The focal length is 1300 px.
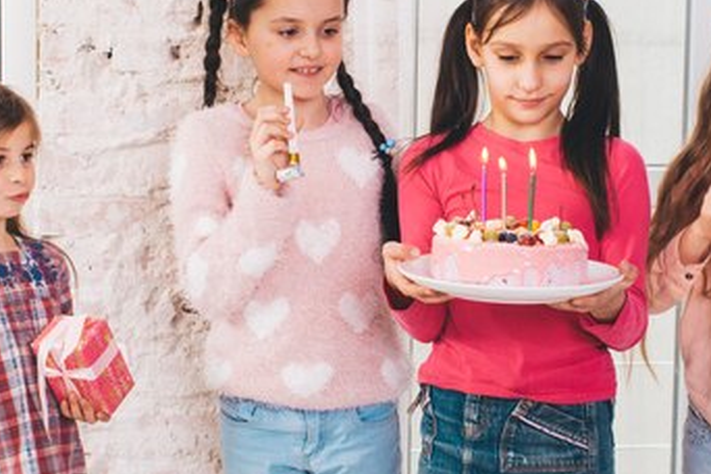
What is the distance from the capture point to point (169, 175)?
6.81ft

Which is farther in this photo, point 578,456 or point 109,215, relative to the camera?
point 109,215

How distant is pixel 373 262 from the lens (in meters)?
1.86

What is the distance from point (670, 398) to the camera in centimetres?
235

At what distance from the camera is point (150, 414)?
85.1 inches

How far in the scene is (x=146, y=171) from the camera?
2113mm

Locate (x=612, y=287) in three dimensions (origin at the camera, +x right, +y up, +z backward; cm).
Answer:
(32, -6, -160)

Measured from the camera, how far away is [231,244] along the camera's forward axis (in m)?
1.76

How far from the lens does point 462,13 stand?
182cm

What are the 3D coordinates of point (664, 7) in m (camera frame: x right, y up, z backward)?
(0.55, 0.41, -2.27)

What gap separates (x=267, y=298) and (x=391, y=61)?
0.49 m

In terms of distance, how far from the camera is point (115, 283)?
2134 mm

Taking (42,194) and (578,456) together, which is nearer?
(578,456)

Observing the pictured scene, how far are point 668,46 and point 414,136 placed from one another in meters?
0.50

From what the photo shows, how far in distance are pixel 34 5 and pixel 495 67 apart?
2.65ft

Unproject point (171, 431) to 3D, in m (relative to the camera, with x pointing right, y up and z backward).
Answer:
(-0.30, -0.32, -2.17)

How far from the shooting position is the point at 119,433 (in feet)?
7.09

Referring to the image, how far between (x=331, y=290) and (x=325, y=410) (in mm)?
169

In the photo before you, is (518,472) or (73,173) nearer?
(518,472)

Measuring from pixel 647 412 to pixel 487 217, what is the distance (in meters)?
0.77

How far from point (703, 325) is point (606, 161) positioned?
1.03 feet
